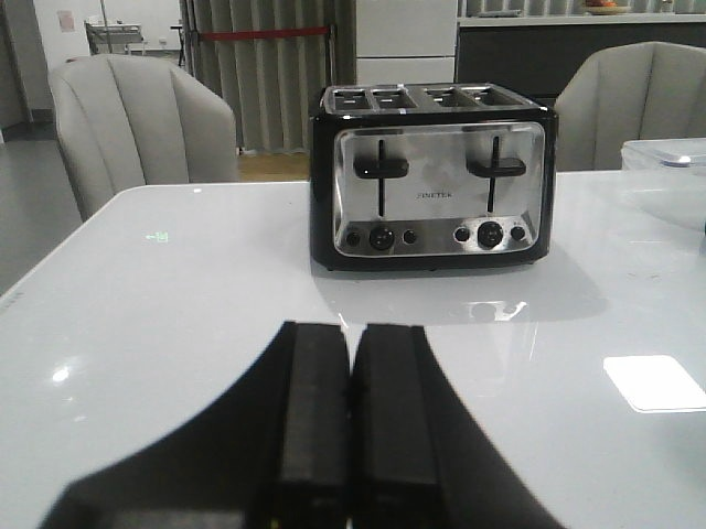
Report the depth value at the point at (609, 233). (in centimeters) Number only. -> 69.6
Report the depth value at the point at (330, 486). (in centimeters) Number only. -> 7.1
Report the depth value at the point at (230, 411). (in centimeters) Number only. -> 8.1
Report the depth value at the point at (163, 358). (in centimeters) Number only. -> 45.7
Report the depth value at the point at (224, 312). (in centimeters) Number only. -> 52.7
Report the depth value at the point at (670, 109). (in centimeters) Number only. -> 160.0
